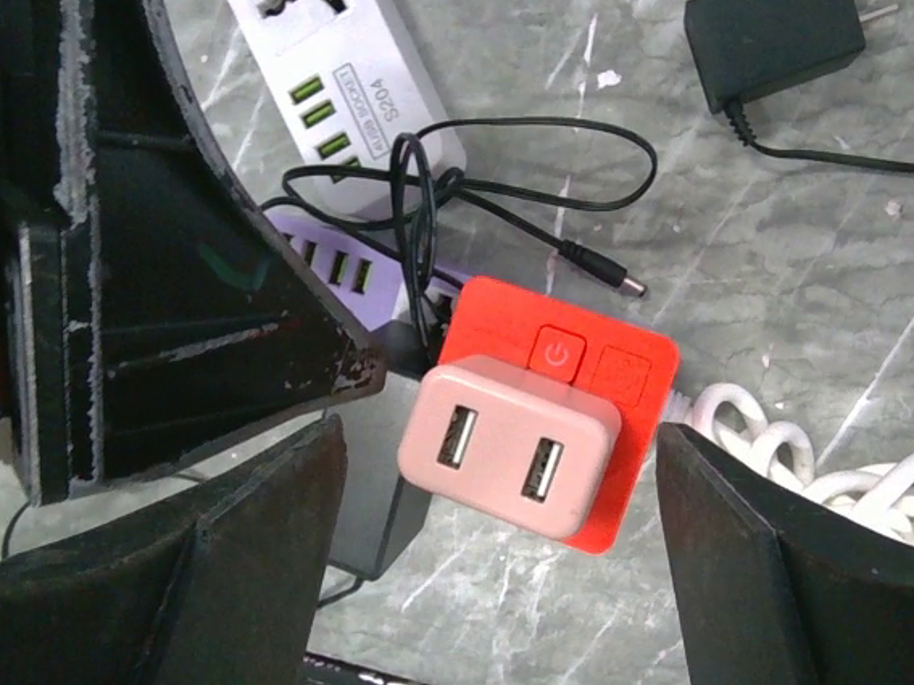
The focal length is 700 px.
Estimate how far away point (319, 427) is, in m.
0.136
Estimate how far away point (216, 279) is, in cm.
13.9
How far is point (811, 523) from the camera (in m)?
0.089
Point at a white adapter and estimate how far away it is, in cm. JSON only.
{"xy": [318, 18], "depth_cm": 24.1}
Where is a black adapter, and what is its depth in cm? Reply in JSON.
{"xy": [774, 26], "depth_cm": 22.0}
